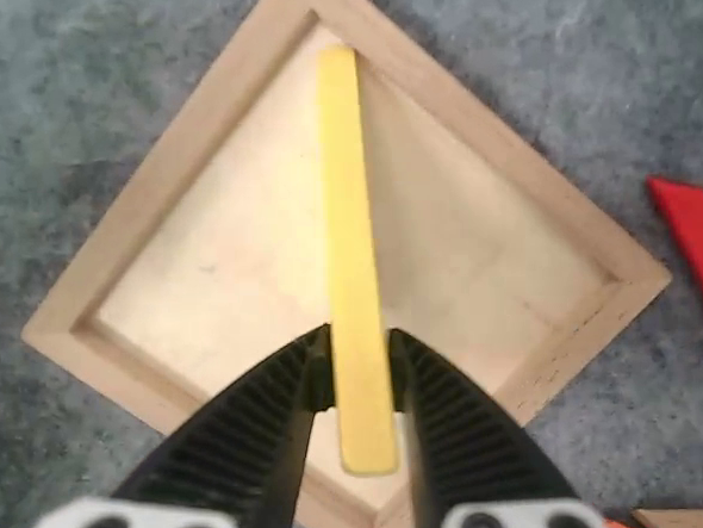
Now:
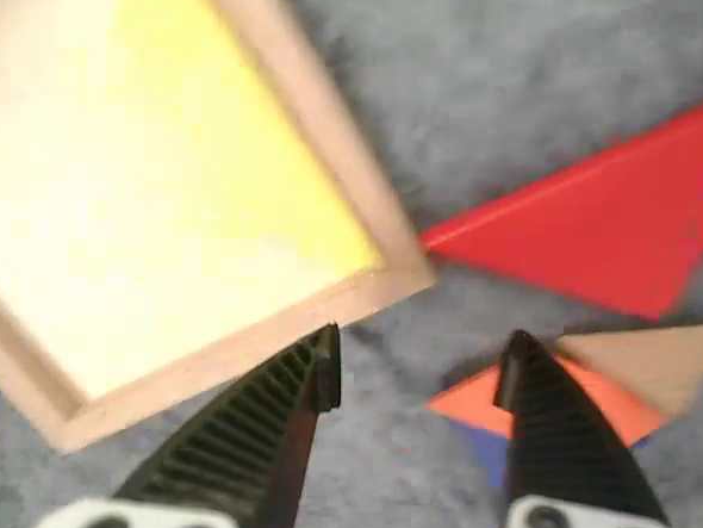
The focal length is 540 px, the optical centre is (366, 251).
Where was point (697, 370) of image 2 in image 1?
out of view
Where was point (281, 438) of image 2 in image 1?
on the gripper
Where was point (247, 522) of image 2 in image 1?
on the gripper
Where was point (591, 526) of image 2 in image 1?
on the gripper
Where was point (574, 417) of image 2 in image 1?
on the gripper
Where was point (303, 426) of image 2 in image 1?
on the gripper
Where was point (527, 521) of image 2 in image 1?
on the gripper
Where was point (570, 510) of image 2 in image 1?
on the gripper
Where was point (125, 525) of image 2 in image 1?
on the gripper
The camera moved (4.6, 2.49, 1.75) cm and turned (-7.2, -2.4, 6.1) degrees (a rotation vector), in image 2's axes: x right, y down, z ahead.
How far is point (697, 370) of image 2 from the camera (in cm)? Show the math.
Match in image 1: out of view, so can't triangulate
Estimated depth ≈ 15.7 cm
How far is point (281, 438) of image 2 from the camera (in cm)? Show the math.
Match in image 1: it moves with the camera, so can't triangulate
Estimated depth ≈ 9.1 cm
